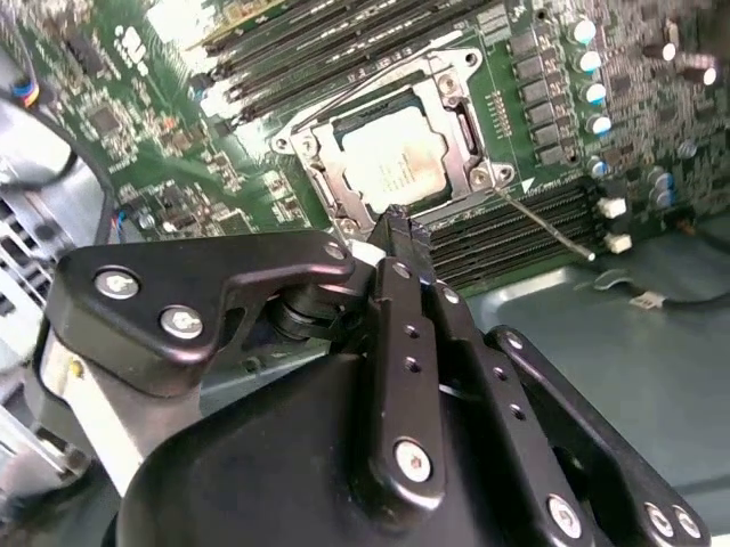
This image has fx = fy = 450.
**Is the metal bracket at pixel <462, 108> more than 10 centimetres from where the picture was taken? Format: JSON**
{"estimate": true}

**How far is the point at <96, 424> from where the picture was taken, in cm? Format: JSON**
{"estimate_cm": 6.9}

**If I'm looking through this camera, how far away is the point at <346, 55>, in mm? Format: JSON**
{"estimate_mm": 194}

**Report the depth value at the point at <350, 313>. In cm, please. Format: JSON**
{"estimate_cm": 11.3}

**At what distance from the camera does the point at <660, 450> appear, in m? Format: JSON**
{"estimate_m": 0.150}

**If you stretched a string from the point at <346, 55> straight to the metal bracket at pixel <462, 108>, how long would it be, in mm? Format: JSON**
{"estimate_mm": 57}

